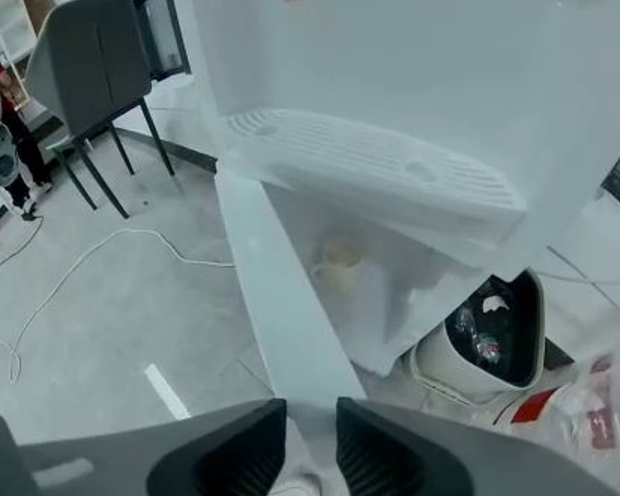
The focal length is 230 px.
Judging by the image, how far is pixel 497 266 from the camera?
13.6cm

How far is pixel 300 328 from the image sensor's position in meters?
0.123

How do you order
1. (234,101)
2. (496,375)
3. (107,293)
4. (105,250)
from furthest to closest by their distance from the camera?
1. (105,250)
2. (107,293)
3. (496,375)
4. (234,101)

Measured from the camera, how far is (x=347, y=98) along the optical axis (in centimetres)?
14.7

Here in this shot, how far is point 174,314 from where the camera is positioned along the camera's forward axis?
554 mm

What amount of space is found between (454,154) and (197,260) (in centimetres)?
71.4

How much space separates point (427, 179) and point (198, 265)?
690 millimetres

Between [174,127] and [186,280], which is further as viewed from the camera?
[174,127]

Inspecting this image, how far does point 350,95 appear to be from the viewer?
0.144 meters

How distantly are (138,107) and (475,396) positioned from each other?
1918 mm

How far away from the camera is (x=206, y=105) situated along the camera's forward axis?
0.610 ft

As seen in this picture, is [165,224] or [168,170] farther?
[168,170]

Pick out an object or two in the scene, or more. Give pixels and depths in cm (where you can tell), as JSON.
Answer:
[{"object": "grey chair", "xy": [95, 54]}, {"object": "water dispenser", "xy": [431, 38]}, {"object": "white cabinet door", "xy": [279, 295], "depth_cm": 13.4}]

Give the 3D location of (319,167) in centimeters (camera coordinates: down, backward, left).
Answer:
(-4.8, -13.5, -0.5)

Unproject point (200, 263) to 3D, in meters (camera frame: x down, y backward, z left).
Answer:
(0.042, -0.666, 0.342)

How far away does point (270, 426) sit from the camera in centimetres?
8.0

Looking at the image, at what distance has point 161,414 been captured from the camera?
38.2cm

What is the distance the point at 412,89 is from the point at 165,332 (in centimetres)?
67.9
